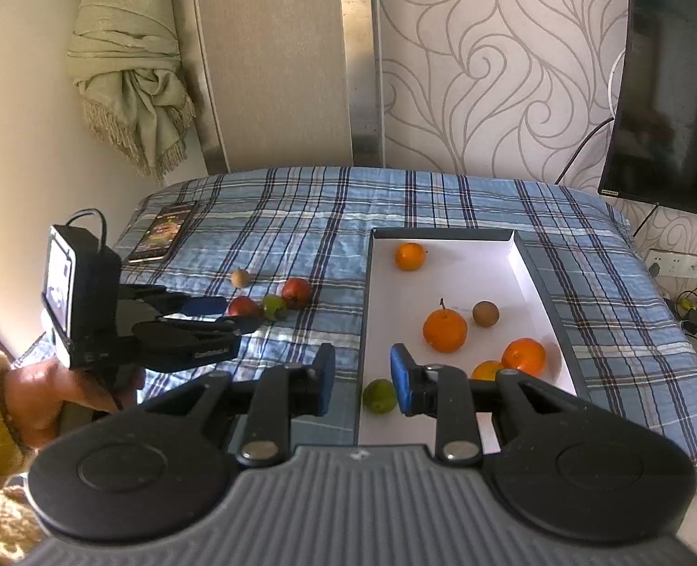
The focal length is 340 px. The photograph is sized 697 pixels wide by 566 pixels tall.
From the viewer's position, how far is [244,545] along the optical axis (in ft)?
0.116

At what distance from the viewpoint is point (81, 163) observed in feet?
1.642

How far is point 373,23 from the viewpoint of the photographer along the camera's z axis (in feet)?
1.502

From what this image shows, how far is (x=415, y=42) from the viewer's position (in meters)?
0.514

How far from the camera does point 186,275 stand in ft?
1.399

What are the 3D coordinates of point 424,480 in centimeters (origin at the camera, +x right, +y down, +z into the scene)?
(1.2, 3.3, 4.9)

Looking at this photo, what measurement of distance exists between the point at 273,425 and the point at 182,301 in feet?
0.904

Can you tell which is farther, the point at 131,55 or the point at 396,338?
the point at 131,55

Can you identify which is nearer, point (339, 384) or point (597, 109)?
point (339, 384)

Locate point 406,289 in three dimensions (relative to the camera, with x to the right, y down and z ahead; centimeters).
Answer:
(6.4, 0.7, 37.1)

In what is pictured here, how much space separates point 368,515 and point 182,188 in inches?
27.81

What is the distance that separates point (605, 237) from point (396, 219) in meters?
0.329

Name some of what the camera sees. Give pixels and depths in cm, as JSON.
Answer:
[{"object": "green fruit", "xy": [379, 396], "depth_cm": 25.3}]

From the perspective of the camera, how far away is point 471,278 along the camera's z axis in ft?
1.223

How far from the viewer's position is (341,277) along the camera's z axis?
1.312 feet

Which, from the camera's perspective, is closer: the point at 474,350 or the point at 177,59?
the point at 474,350

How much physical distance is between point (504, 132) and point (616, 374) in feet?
1.746

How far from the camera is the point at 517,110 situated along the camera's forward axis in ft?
1.834
